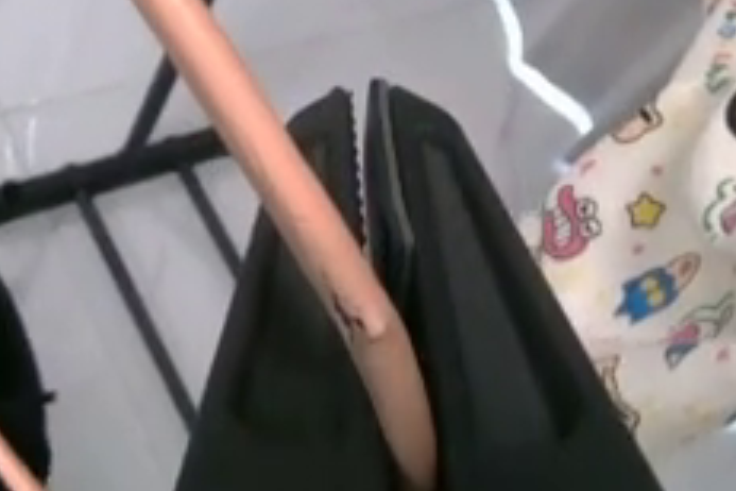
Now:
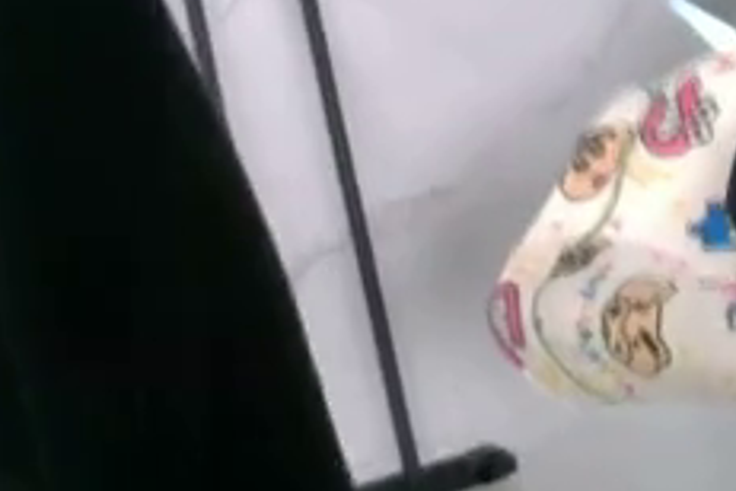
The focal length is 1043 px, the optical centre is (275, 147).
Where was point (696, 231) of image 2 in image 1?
[621, 310]
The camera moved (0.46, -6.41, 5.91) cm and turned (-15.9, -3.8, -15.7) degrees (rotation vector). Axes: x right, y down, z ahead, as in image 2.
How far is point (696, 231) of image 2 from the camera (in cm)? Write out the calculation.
Match in image 1: (621, 310)
Lens distortion: small
Without the rotation = (621, 310) rotated by (15.9, 3.8, 15.7) degrees = (674, 121)
Shift in y = 121 - 231 = -110 px
Pixels from centre = 121 - 147 = -26 px
Depth = (focal length * move down - pixels from centre * move ahead) / shift = (1043 * (-6.41) - (-26) * 5.91) / (-110) = (-6685.63 - (-153.66)) / (-110) = -6531.97 / (-110) = 59.4 cm
